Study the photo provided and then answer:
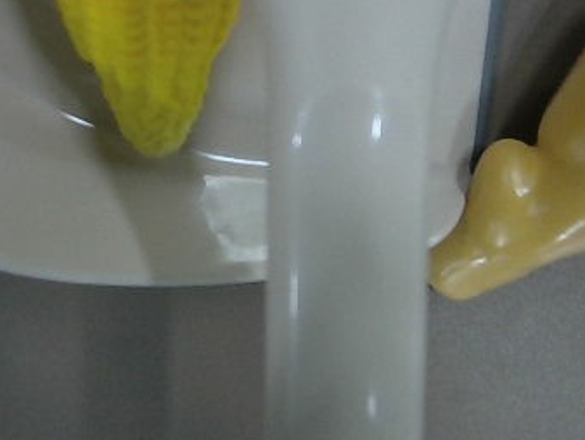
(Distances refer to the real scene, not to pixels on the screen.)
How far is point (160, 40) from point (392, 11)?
2.86 inches

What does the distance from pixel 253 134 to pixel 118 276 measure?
5.3cm

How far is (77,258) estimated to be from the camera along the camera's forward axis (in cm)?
18.6

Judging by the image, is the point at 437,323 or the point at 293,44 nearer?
the point at 293,44

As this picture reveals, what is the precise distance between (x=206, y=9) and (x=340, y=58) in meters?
0.062

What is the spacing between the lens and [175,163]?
21.0 centimetres

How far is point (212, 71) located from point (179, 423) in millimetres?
128

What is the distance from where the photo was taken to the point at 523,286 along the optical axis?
0.248 m

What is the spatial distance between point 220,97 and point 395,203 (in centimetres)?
11.3

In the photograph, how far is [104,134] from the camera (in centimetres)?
21.0

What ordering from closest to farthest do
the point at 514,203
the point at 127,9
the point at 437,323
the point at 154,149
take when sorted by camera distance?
the point at 127,9, the point at 154,149, the point at 514,203, the point at 437,323

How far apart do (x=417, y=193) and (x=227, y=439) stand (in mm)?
193

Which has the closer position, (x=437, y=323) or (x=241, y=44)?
(x=241, y=44)

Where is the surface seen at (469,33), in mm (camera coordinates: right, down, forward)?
(46, -49, 208)

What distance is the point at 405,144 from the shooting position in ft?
0.324

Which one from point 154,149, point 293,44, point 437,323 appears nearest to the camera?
point 293,44

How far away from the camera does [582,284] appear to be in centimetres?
24.8

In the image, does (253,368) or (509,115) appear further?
(253,368)

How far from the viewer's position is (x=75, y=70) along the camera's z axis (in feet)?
0.665

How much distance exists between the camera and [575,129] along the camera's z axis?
0.199 metres

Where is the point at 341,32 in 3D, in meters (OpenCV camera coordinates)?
(0.006, -0.022, 0.092)

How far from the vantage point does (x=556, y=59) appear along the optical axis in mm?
214

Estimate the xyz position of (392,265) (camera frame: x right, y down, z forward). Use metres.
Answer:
(0.012, 0.006, 0.102)
